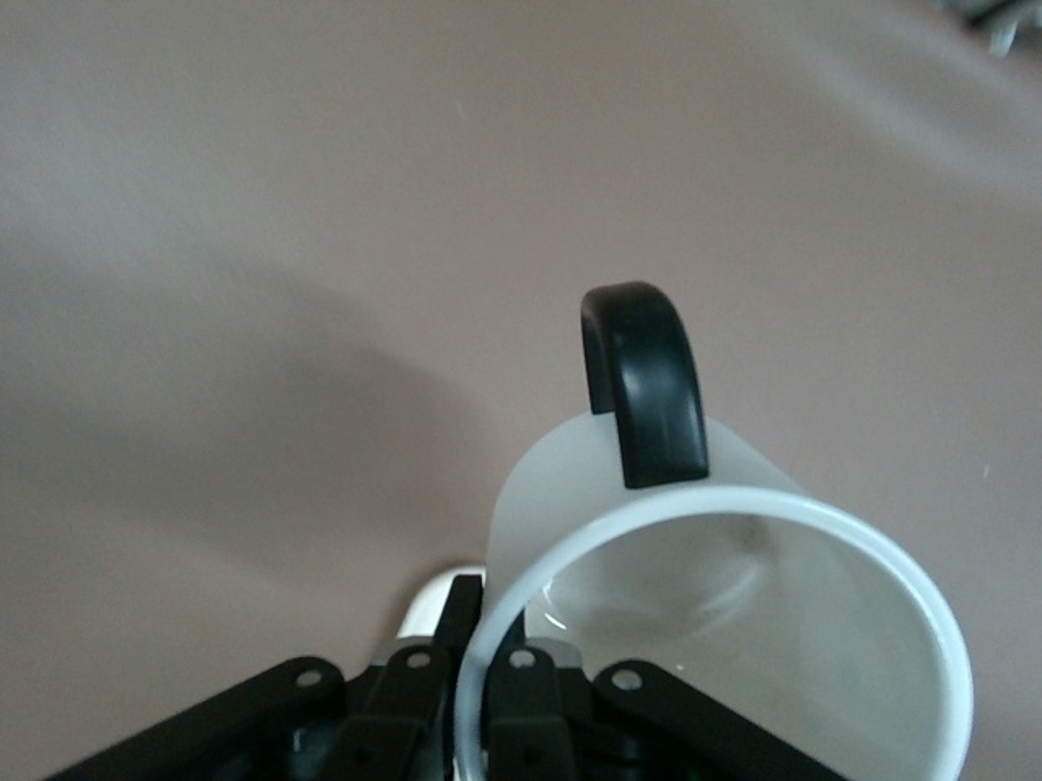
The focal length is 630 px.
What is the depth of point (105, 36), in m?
0.278
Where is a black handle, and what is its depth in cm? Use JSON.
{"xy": [642, 378], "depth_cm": 11.2}
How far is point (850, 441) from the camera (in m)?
0.372
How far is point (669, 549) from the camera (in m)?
0.183
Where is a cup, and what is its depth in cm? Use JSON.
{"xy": [635, 549], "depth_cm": 18.5}
